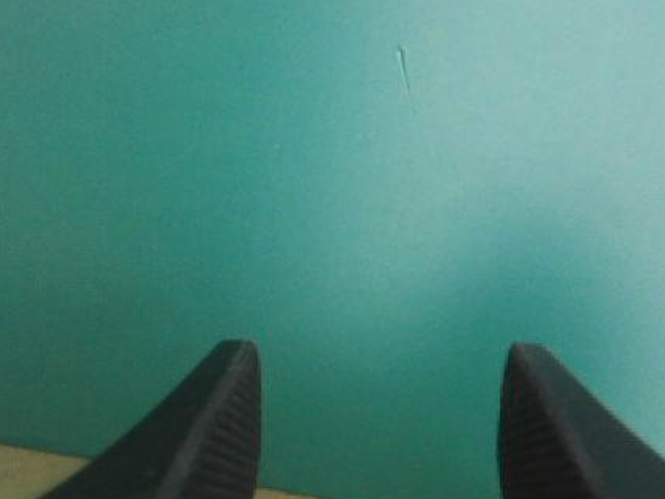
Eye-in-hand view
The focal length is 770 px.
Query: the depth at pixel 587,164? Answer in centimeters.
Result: Around 25.2 cm.
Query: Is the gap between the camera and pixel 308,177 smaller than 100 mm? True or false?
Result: False
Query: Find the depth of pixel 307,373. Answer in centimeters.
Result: It's 27.8 cm away.
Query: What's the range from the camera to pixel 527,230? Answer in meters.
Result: 0.257 m or so.
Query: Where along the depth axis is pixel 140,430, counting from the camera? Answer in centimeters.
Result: Estimated at 9.3 cm.
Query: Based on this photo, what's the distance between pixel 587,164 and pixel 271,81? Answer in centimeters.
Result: 11.5 cm
